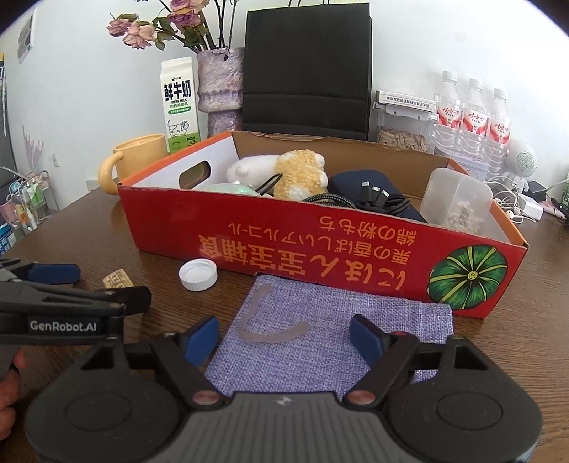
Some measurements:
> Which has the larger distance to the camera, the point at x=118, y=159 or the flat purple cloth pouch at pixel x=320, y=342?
point at x=118, y=159
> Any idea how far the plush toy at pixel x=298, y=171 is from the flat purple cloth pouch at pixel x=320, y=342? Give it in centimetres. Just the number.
17.3
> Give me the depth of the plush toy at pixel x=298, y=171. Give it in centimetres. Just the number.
25.8
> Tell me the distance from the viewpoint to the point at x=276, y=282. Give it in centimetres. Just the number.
19.3
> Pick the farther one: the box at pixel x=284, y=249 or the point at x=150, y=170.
point at x=150, y=170
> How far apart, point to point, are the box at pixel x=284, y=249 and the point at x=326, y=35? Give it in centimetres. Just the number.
43.9
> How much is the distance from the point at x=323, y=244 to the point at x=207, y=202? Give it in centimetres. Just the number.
8.3
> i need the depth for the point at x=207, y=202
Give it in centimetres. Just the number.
17.3
